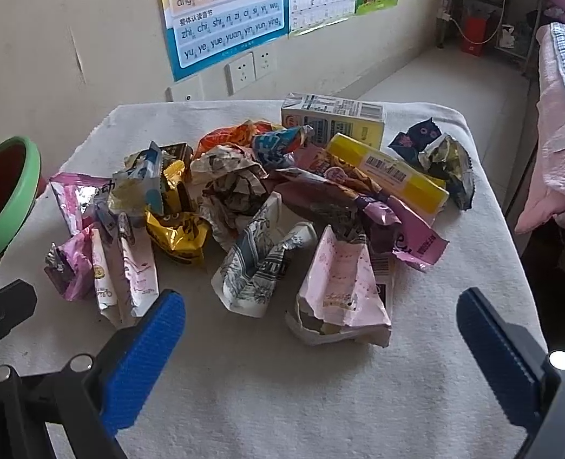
Depth estimate for the spot at column 218, row 76, please.
[A] 43.2 cm
[B] 74.7 cm
Answer: [B]
what is distance of the spot at column 302, row 367 to the camera
[A] 46.5 cm
[B] 100.3 cm
[C] 10.0 cm
[D] 21.6 cm
Answer: [D]
How far would I have to move to get from the spot at column 218, row 76 to the spot at column 60, row 200 in a straight line?
[A] 59.4 cm
[B] 87.7 cm
Answer: [A]
Between the spot at column 399, row 83 and the spot at column 112, row 237, which is further from where the shot was taken?
[A] the spot at column 399, row 83
[B] the spot at column 112, row 237
Answer: [A]
Distance of the spot at column 60, row 200 from the lens?
[A] 114.2 cm
[B] 26.8 cm
[C] 55.3 cm
Answer: [B]
